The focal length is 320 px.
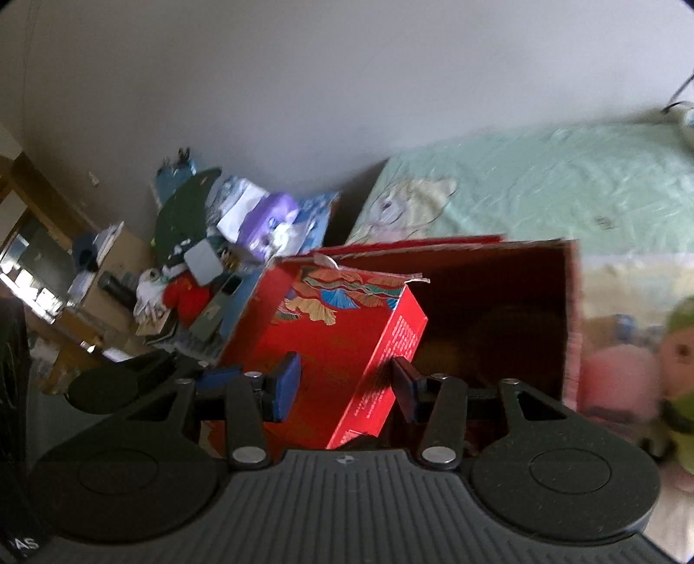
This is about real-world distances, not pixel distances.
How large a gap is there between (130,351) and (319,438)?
1293 millimetres

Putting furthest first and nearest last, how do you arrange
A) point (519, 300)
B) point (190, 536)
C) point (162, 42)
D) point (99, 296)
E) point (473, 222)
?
point (99, 296), point (162, 42), point (473, 222), point (519, 300), point (190, 536)

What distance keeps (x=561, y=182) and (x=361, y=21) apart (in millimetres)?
416

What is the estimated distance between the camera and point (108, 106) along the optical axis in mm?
797

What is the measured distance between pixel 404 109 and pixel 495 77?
19.0cm

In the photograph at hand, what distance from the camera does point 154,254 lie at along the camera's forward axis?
1.166 meters

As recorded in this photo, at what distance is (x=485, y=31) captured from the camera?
35.8 centimetres

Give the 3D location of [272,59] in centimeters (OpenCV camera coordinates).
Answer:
(-15.4, -45.8, 54.0)

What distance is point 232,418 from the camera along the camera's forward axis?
0.069 meters

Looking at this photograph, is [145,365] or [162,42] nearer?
[145,365]

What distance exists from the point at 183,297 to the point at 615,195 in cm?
82.7

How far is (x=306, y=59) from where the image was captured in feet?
1.711

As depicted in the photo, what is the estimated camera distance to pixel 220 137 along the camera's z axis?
30.80 inches

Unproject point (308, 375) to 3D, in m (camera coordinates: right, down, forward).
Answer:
(-0.020, 0.049, 0.161)

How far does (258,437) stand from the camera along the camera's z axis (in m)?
0.062

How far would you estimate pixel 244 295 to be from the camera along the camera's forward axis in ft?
1.897

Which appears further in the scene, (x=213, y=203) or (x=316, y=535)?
(x=213, y=203)
